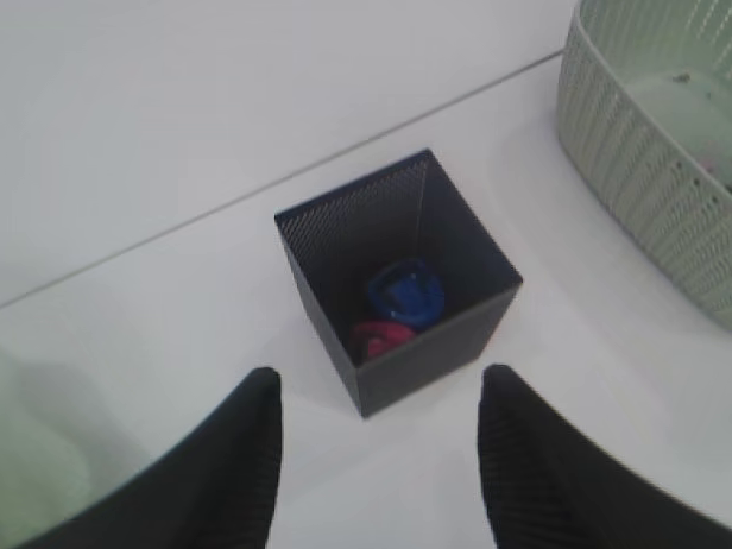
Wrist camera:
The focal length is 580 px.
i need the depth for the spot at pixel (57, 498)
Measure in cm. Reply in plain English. Looking through the camera, the spot at pixel (57, 498) is about 26.6 centimeters away.
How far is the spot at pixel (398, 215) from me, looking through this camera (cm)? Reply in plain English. From the lens, the spot at pixel (398, 215) is about 27.2 centimeters away.
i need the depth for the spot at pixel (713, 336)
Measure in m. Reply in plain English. From the lens, the spot at pixel (713, 336) is about 0.317 meters away.
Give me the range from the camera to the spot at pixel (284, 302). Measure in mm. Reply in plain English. The camera is separated from the spot at pixel (284, 302) by 330 millimeters.
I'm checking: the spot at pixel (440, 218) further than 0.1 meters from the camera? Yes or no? yes
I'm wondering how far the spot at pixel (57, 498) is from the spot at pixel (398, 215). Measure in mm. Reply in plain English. A straight line from the spot at pixel (398, 215) to the spot at pixel (57, 498) would be 198 millimeters long.
